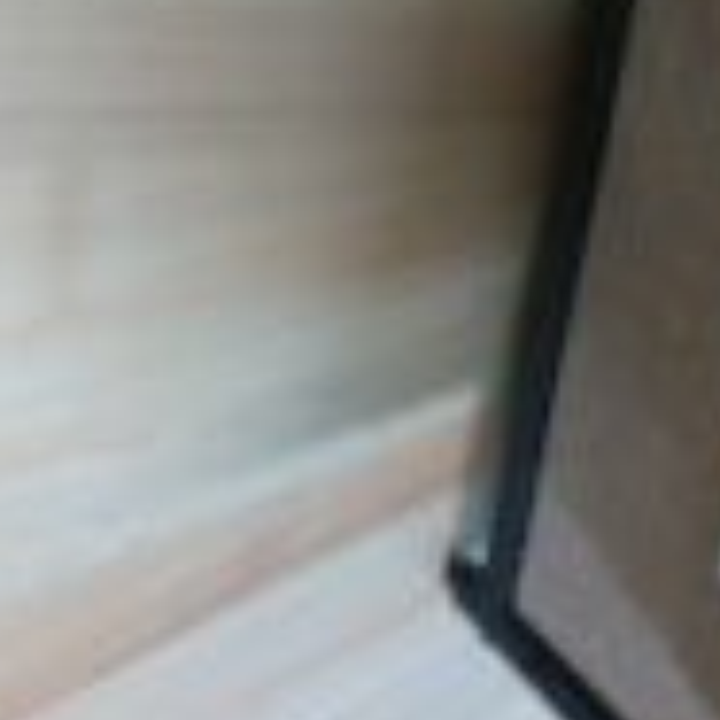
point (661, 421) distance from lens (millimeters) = 412
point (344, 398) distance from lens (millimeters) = 401
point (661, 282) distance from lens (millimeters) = 407
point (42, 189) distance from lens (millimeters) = 270
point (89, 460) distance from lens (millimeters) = 314
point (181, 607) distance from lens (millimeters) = 368
